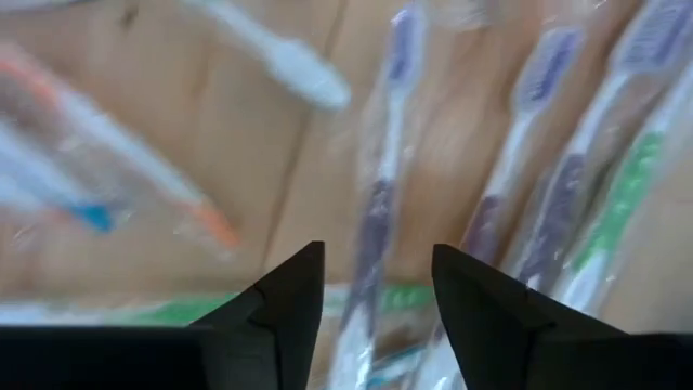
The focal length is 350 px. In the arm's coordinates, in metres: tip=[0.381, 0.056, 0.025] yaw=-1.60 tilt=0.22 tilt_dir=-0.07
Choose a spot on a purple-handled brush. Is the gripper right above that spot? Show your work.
Purple-handled brush: pixel (377, 234)
Spot straight below the gripper: (371, 229)
Offset right in the picture ≈ 0.002 m
Offset up in the picture ≈ -0.003 m
Picture right, in the arm's axes = (cos(yaw), sin(yaw)) = (cos(-1.60), sin(-1.60)) = (-0.029, -1.000)
Picture up, in the arm's axes = (-sin(yaw), cos(yaw)) = (1.000, -0.029)
Move = offset right · picture right + offset up · picture up = 0.002 · (-0.029, -1.000) + (-0.003) · (1.000, -0.029) = (-0.003, -0.002) m
Goal = tip + move = (0.381, 0.056) + (-0.003, -0.002) = (0.378, 0.054) m
Length of the move = √((-0.003)² + (-0.002)²) = 0.004 m
Lined up (within 0.02 m)? 0.004 < 0.02, so yes
